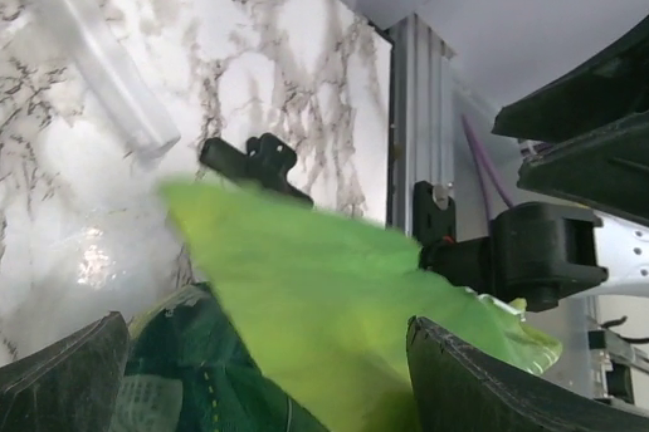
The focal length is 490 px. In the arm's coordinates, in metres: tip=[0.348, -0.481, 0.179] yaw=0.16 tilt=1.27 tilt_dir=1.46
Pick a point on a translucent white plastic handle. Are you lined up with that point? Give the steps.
Translucent white plastic handle: at (71, 13)
Spot straight below the gripper: (264, 329)
Error right in the picture ≈ -0.039 m
Error up in the picture ≈ 0.187 m
Picture right, in the arm's axes = (cos(yaw), sin(yaw)) = (cos(0.16), sin(0.16)) = (0.987, 0.159)
Picture up, in the arm's axes = (-sin(yaw), cos(yaw)) = (-0.159, 0.987)
Move = error right × picture right + error up × picture up = -0.039 × (0.987, 0.159) + 0.187 × (-0.159, 0.987) = (-0.068, 0.178) m
New position = tip + move = (0.348, -0.481) + (-0.068, 0.178) = (0.280, -0.303) m
Distance to move = √((-0.068)² + 0.178²) = 0.191 m
Lined up (within 0.02 m)? 0.191 ≥ 0.02, so no
